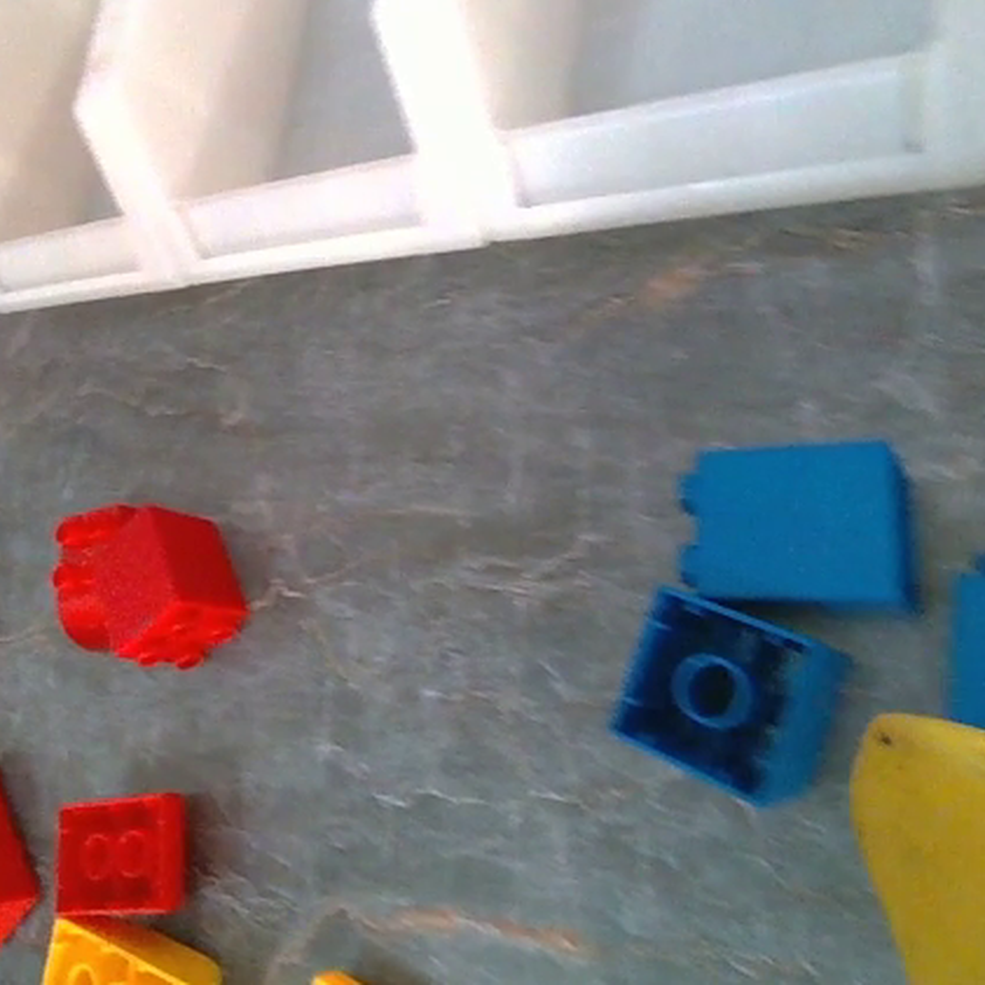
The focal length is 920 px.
Which way the yellow lego located at column 87, row 951 moves to reach the blue brick located at column 733, row 693, left or right in the image: right.
toward the yellow lego located at column 87, row 951, the camera-relative depth direction for the blue brick located at column 733, row 693: farther
Along the image's vertical axis, the yellow lego located at column 87, row 951 is displaced from the blue brick located at column 733, row 693 in this direction: down.
